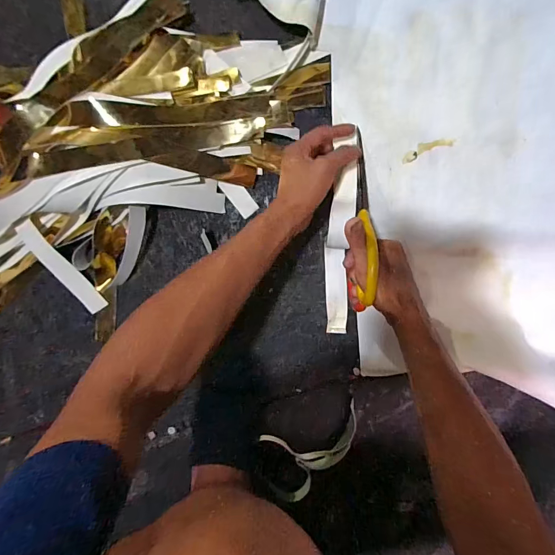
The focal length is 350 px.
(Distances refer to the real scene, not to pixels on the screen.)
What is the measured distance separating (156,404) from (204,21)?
0.48 metres

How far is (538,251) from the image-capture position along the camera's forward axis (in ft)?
1.46

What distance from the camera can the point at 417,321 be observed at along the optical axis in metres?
0.36

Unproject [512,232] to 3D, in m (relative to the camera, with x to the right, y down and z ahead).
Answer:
(0.316, -0.061, 0.449)

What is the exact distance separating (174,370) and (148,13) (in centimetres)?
46.4

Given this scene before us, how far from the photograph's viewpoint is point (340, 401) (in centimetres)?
52.5

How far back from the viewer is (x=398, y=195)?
0.46 metres

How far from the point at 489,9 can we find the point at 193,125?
0.42 metres

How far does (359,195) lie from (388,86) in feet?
0.54

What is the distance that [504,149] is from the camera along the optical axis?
43.0 cm

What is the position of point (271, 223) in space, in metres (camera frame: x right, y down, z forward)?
(-0.005, -0.058, 0.373)

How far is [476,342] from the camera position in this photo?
464 mm

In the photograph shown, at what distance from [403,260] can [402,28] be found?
0.32m

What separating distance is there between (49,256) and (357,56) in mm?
504

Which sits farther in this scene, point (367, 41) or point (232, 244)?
point (367, 41)

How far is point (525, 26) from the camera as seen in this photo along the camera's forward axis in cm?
41.3

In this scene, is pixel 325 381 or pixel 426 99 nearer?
pixel 426 99

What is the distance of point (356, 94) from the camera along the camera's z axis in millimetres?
453

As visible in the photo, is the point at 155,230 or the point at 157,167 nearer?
the point at 157,167

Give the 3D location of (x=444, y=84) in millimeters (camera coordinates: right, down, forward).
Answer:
(223, -258, 439)

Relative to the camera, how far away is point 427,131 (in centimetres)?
44.6
